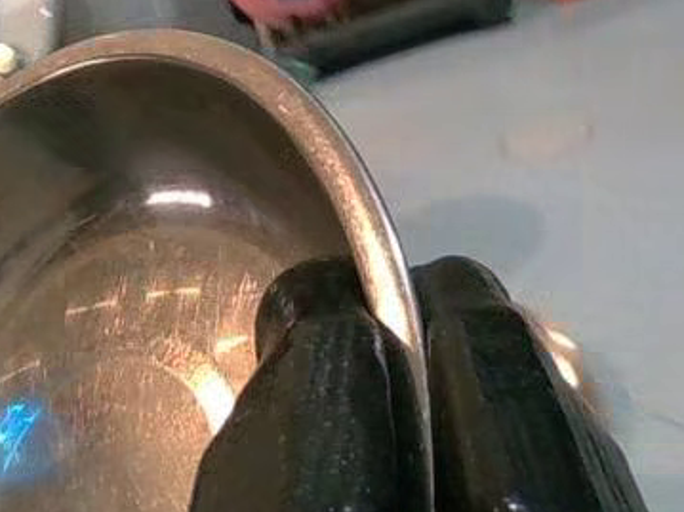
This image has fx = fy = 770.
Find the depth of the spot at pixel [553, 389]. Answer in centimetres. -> 6.9 cm
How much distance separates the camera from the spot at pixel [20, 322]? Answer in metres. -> 0.169 m
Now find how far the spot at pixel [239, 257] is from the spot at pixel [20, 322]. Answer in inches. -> 2.3 in
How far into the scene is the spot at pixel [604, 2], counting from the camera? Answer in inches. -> 23.2 in
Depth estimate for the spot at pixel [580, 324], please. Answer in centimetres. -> 26.5 cm
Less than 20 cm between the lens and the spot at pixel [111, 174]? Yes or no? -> Yes
